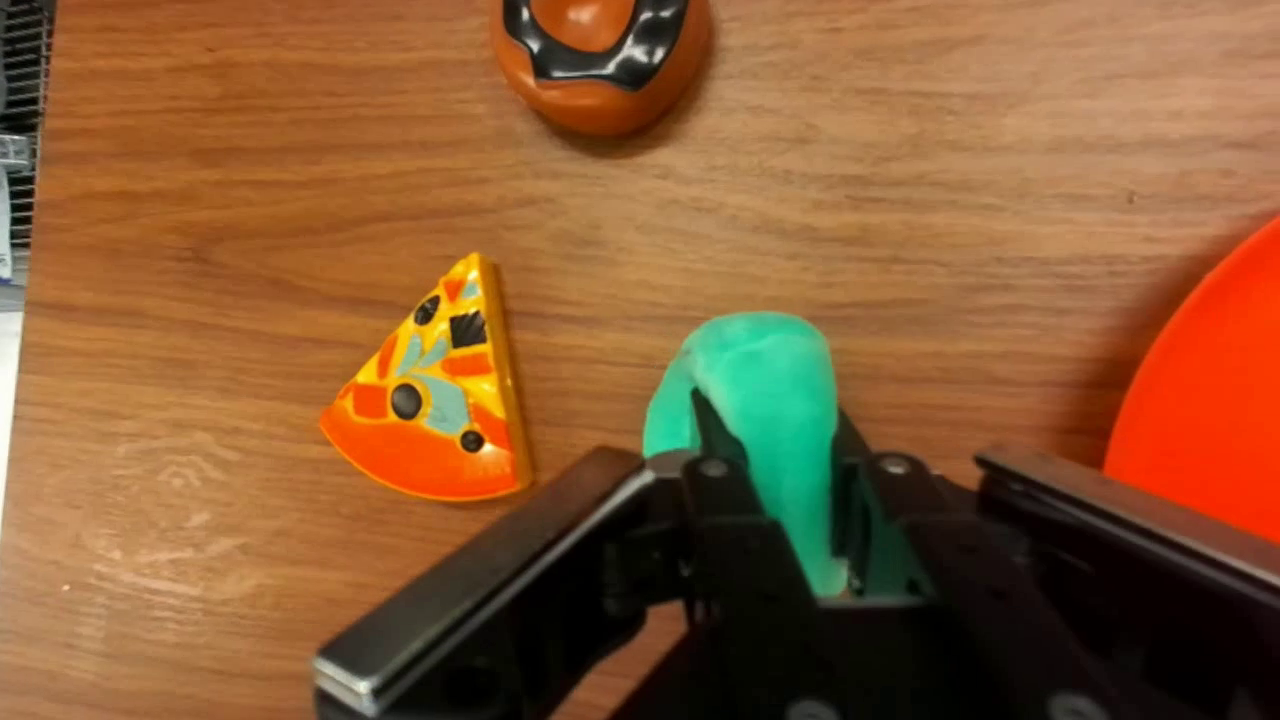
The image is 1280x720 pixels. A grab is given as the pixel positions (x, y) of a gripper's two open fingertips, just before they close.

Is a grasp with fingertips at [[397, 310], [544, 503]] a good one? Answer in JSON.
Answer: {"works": true}

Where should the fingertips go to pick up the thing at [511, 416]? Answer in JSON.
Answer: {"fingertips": [[389, 317], [556, 498]]}

